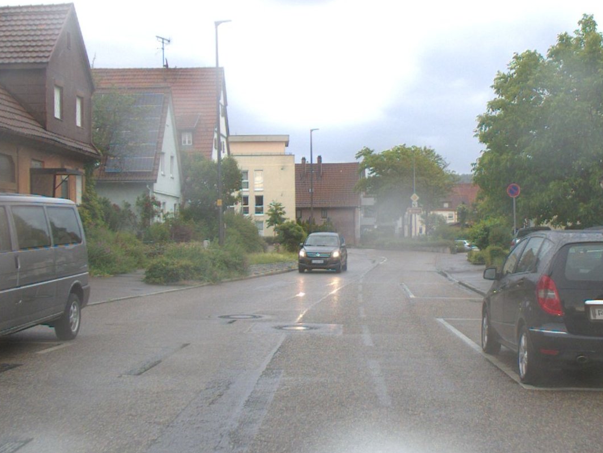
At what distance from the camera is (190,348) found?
40.3ft

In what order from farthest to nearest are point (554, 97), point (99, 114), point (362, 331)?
point (99, 114) > point (554, 97) > point (362, 331)

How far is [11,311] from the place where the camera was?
10677 mm

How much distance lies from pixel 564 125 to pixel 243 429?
101ft

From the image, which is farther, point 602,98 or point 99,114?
point 99,114

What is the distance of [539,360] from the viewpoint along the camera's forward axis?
9322 millimetres

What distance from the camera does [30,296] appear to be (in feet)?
36.5

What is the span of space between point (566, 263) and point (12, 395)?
219 inches

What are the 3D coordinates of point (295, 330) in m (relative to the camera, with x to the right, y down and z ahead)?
(-0.09, 1.55, 14.37)

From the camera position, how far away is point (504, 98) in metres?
36.5

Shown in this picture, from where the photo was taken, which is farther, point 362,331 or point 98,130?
point 98,130

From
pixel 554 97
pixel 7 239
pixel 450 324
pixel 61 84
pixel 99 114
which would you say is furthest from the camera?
pixel 99 114

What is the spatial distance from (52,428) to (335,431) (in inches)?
86.4

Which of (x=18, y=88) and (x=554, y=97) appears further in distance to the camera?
(x=554, y=97)

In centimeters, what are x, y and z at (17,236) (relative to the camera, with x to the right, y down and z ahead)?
(-336, 11, 1101)

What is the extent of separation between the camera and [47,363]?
10.6 meters

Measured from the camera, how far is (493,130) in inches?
1464

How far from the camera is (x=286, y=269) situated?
1491 inches

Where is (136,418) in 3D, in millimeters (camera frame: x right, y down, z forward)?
(-1365, 1515, 7629)

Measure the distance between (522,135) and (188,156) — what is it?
77.5 ft

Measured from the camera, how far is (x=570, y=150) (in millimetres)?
34980

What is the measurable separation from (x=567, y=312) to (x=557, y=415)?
164 cm

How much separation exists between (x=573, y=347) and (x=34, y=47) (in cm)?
2488
